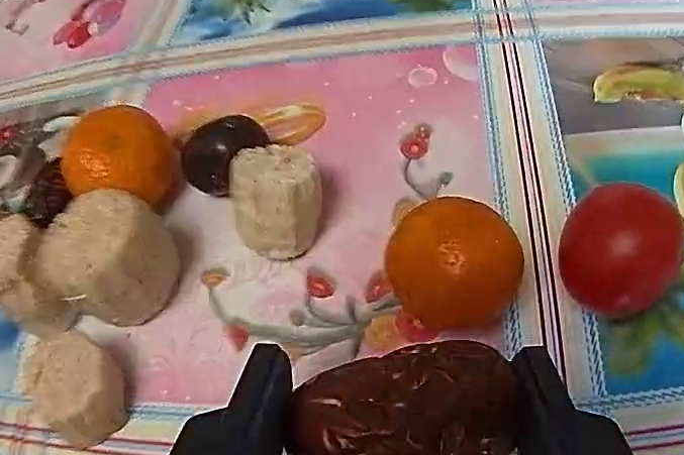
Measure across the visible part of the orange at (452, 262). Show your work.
True span ≈ 3.2 cm
Opposite edges: (384, 269), (525, 256)
Span in the image = √((525 - 384)² + (269 - 256)²) = 142 px
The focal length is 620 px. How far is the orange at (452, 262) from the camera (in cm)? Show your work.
Depth = focal length × true span / span in the image = 620 × 3.2 / 142 = 14.0 cm
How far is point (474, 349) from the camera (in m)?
0.113
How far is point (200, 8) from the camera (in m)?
0.255
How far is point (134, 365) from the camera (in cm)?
15.4
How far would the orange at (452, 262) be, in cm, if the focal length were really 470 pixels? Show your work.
Depth = focal length × true span / span in the image = 470 × 3.2 / 142 = 10.6 cm
